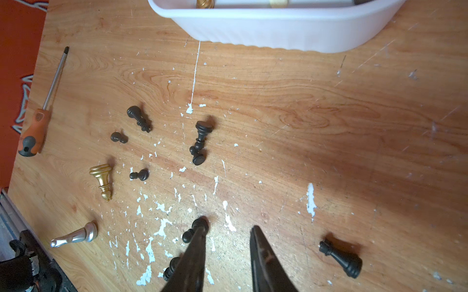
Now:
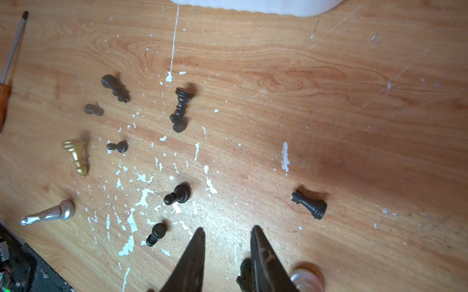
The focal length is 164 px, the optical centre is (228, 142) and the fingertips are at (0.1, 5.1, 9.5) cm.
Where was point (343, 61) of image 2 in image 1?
[375, 99]
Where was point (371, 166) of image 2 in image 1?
[415, 219]
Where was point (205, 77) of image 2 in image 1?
[225, 111]
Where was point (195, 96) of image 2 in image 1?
[215, 129]
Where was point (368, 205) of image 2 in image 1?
[414, 266]
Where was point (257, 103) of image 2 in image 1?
[279, 139]
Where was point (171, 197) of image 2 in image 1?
[189, 234]
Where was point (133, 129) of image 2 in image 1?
[154, 158]
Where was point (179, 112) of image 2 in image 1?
[199, 145]
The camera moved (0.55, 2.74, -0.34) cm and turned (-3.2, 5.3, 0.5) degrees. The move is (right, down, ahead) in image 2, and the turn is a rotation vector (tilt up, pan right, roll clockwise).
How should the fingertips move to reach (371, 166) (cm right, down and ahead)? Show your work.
In image 1: (415, 219)
Lens distortion: small
Corrected for the turn = (415, 219) rotated by (3.2, -5.3, -0.5) degrees = (380, 200)
Disparity in y = 200 − 166 = 34 px
Pixels from centre = 200 − 142 = 58 px
Depth = (focal length × move down − pixels from centre × move ahead) ÷ disparity = (164 × 2.74 − 58 × (-0.34)) ÷ 34 = (449.36 − (-19.72)) ÷ 34 = 469.08 ÷ 34 = 13.8 cm
Right of the camera = (x − centre x) × depth ÷ focal length = (371 − 228) × 13.8 ÷ 164 = 12.0 cm
Down from the camera = (y − centre y) × depth ÷ focal length = (166 − 142) × 13.8 ÷ 164 = 2.0 cm
From the fingertips = (right, down, depth) − fingertips = (12.0, 2.0, 13.8) − (0.1, 5.1, 9.5) = (11.9, -3.1, 4.3) cm
Would the fingertips close on that exact spot? no
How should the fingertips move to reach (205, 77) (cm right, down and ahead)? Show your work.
In image 1: (225, 111)
Lens distortion: small, but non-square pixels can throw off triangulation
Depth by eye ≈ 20.2 cm
Right of the camera ≈ -2.9 cm
Down from the camera ≈ -7.4 cm
From the fingertips = (right, down, depth) − fingertips = (-2.9, -7.4, 20.2) − (0.1, 5.1, 9.5) = (-3.0, -12.5, 10.7) cm
Would the fingertips close on that exact spot? no
